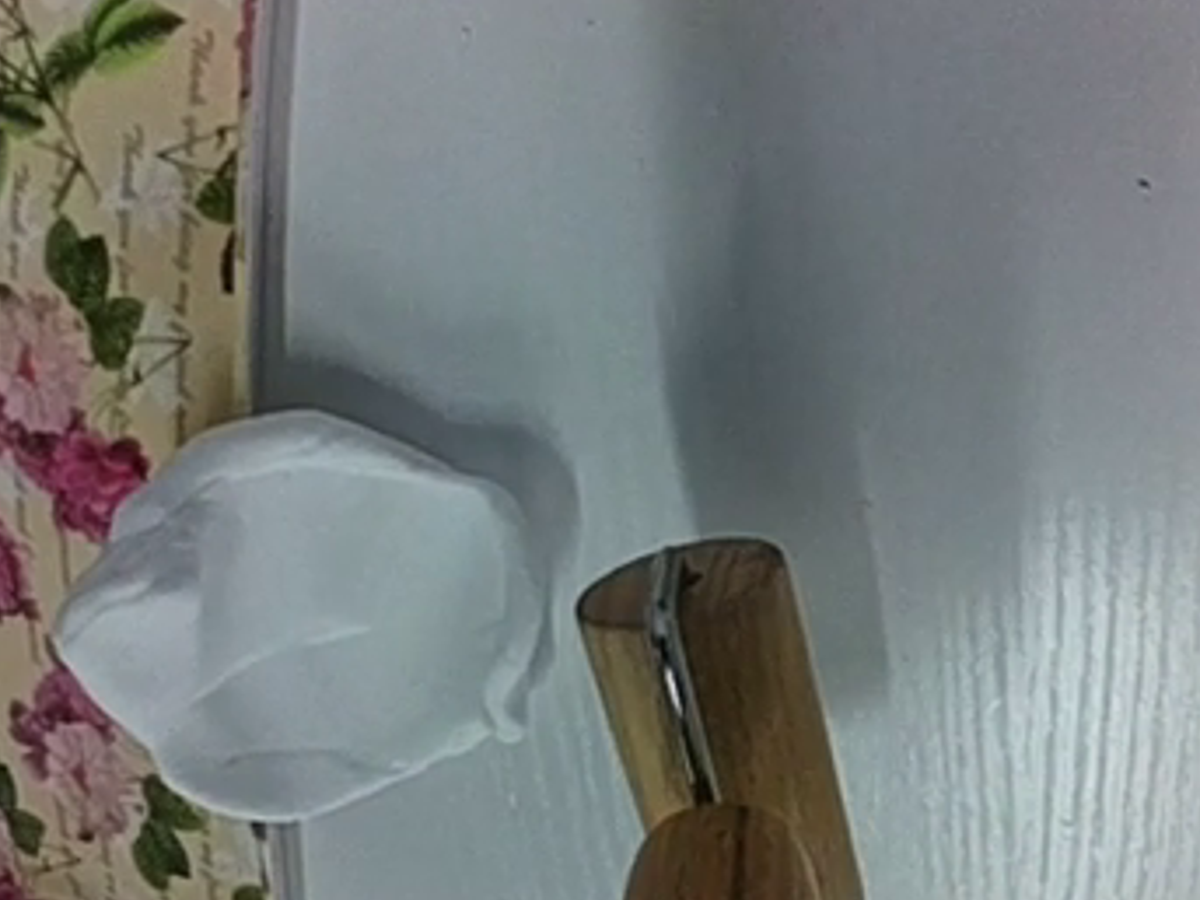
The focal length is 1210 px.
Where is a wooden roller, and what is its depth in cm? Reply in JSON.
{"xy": [750, 677], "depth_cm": 16.2}
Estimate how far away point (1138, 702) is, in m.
0.21
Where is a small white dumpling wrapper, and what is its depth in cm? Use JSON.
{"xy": [309, 614], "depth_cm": 22.0}
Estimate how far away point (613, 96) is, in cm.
19.7
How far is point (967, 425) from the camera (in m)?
0.20
